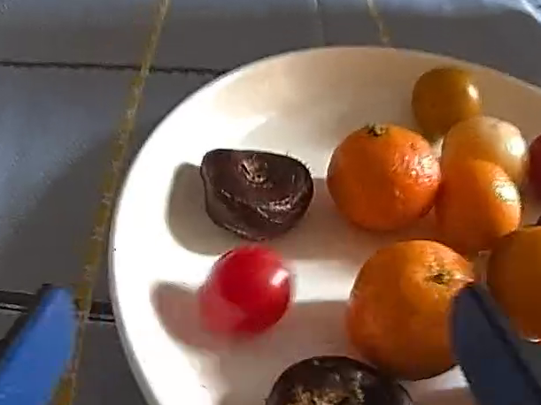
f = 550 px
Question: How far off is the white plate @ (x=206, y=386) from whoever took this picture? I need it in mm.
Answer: 153 millimetres.

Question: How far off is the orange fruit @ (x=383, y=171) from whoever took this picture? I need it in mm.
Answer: 198 millimetres.

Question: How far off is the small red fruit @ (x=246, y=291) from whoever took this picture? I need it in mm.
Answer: 163 millimetres.

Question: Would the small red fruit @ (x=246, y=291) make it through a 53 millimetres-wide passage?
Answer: Yes.

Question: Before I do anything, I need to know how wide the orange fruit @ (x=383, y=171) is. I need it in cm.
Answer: 4.2 centimetres.

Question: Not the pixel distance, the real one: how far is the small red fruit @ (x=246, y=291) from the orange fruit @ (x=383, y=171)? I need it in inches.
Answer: 2.8 inches.

